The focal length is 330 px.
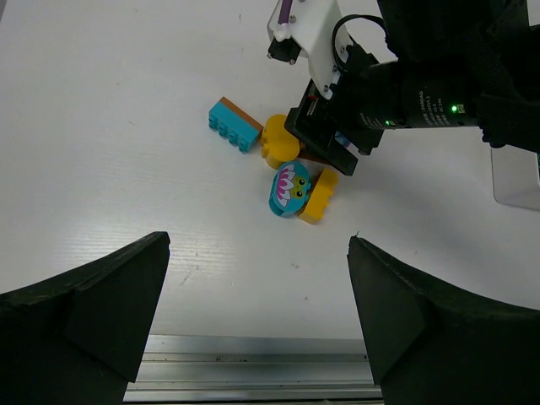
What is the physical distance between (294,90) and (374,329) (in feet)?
1.310

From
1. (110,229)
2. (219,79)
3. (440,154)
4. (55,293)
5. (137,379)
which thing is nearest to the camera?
(55,293)

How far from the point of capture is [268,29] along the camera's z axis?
0.841 ft

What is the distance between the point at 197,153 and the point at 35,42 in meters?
0.246

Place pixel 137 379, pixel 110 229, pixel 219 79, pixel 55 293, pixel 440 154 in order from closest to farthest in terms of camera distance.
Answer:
1. pixel 55 293
2. pixel 137 379
3. pixel 110 229
4. pixel 219 79
5. pixel 440 154

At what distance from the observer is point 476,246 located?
1.472 feet

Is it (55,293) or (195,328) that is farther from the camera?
(195,328)

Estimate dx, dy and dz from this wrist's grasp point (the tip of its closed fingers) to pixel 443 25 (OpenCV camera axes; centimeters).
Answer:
(10.9, -12.4, 4.6)

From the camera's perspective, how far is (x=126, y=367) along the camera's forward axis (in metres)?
0.109

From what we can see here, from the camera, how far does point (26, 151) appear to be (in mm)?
377

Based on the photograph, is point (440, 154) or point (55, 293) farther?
point (440, 154)

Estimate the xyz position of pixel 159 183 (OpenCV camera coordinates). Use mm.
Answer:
(-132, -26, 395)

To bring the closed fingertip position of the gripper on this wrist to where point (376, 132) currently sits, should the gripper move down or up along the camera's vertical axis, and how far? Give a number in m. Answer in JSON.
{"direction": "up", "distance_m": 0.090}

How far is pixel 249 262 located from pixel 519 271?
1.225 ft

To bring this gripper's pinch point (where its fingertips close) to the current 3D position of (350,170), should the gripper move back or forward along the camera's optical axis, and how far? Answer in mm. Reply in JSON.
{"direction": "forward", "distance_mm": 202}

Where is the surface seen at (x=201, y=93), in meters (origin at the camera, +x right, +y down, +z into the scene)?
(-0.090, -0.147, 0.432)

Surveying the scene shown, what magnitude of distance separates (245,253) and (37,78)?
330 millimetres

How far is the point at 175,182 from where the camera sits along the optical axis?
1.308ft

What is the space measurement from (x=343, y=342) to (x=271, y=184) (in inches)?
8.21

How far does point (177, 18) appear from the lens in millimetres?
453

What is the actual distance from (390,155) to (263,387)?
0.336 m

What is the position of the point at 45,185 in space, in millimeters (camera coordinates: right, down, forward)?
(-255, -23, 372)

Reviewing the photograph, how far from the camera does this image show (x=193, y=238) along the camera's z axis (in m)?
0.387

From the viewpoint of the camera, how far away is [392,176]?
0.452m

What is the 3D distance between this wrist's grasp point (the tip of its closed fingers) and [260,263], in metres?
0.249

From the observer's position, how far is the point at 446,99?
225 millimetres

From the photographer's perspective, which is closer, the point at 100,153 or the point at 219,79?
the point at 100,153
